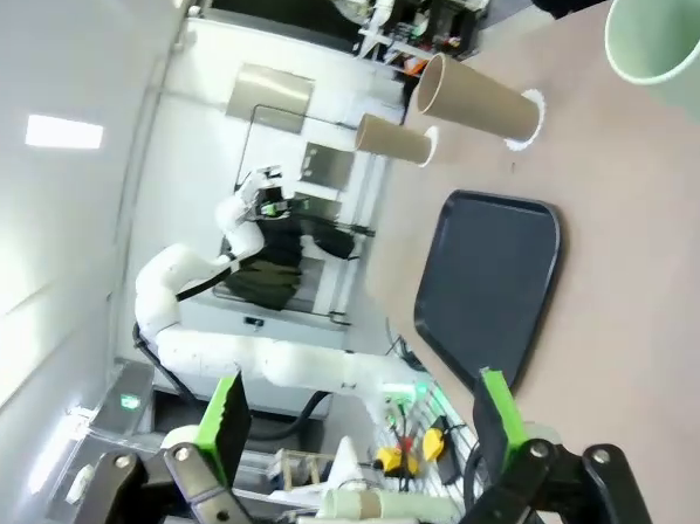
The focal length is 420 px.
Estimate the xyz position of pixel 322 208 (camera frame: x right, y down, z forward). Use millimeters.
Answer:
(-286, -553, 4383)

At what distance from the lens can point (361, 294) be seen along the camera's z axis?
4169mm

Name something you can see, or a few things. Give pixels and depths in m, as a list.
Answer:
- green cup [663,34]: 0.198 m

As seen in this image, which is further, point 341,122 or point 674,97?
point 341,122

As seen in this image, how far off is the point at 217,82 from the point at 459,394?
4.30 metres

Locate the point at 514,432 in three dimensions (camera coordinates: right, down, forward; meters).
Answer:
(0.041, 0.043, 0.096)

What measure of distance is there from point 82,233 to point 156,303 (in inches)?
105.11

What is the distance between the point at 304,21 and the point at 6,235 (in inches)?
144.00

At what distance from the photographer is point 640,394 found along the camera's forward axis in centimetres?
29.3

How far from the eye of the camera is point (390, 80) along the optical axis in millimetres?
4274

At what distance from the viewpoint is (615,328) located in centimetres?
34.3

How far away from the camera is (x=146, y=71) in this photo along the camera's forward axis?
3411 mm

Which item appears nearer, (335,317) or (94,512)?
(94,512)

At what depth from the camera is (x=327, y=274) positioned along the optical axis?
4536mm

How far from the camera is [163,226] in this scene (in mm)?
4203

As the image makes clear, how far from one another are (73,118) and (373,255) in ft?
8.06

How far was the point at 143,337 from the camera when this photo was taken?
0.95 m

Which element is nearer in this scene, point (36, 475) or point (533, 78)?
point (533, 78)
